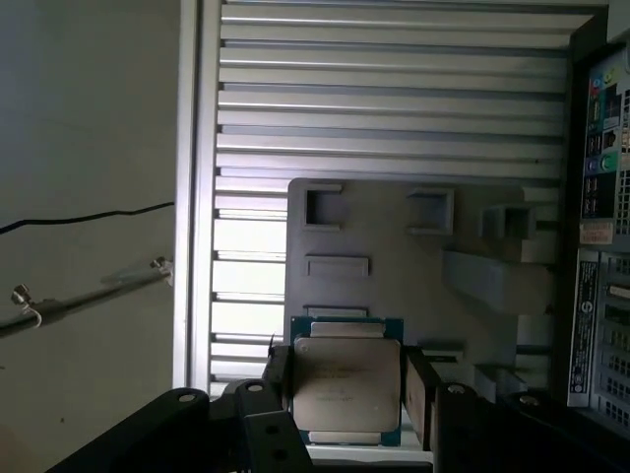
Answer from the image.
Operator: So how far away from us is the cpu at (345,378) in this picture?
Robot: 6.1 inches
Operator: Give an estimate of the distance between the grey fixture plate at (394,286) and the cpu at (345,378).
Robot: 8.4 inches
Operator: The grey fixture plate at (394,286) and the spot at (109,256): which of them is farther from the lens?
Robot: the spot at (109,256)
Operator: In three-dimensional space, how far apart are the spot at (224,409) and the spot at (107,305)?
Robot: 50.9 inches
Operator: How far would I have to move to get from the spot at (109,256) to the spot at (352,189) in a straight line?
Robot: 43.5 inches
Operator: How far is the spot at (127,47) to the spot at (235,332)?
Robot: 46.5 inches
